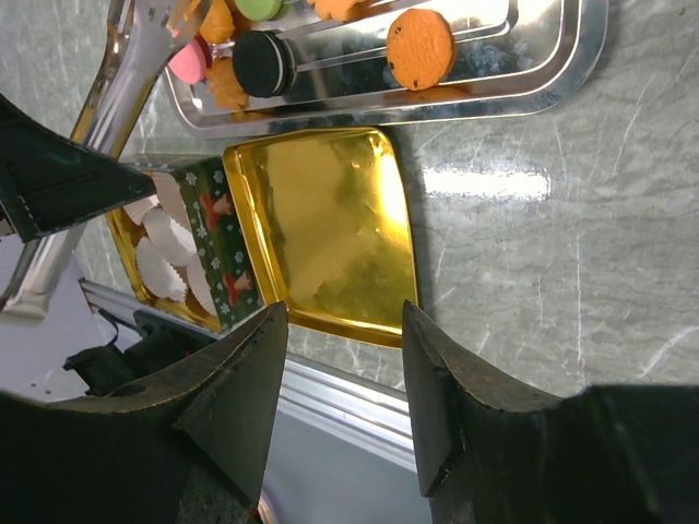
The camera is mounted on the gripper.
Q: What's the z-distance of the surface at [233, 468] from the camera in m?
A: about 0.089 metres
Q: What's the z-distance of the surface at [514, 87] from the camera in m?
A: about 0.225 metres
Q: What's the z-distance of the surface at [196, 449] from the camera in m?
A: about 0.070 metres
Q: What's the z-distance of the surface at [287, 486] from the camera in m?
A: about 0.617 metres
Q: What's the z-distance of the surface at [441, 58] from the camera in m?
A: about 0.241 metres
